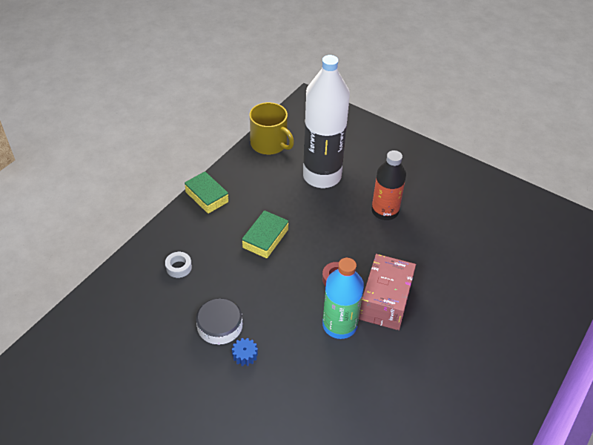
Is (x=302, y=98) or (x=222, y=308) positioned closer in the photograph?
(x=222, y=308)

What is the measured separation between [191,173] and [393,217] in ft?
3.940

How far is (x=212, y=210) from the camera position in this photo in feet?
4.960

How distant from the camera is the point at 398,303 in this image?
1.288 m

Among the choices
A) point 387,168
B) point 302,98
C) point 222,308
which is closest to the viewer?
point 222,308

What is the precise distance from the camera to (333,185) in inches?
62.01

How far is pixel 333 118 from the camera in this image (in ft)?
4.661

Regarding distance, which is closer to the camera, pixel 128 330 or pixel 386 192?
pixel 128 330

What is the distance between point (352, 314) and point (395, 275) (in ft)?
0.425

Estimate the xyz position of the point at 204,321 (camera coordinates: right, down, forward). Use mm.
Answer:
(-168, 181, 1290)

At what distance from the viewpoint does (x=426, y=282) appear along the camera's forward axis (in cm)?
140.3

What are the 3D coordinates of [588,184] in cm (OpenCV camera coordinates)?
(106.1, -13.9, 255.3)

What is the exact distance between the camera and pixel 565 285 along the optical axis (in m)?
1.406

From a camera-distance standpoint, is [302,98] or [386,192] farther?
[302,98]

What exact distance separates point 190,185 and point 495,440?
2.611ft

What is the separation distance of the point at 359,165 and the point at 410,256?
0.283 m

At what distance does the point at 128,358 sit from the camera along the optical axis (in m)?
1.275

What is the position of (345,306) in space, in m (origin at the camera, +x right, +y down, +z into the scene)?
(0.085, 0.147, 1.234)

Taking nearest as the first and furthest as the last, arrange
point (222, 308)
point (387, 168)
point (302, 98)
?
point (222, 308) < point (387, 168) < point (302, 98)

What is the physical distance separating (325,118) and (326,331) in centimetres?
42.6

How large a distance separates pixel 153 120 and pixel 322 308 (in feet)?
5.256

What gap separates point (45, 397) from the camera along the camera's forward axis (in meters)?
1.220

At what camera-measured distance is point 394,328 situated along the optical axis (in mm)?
1326
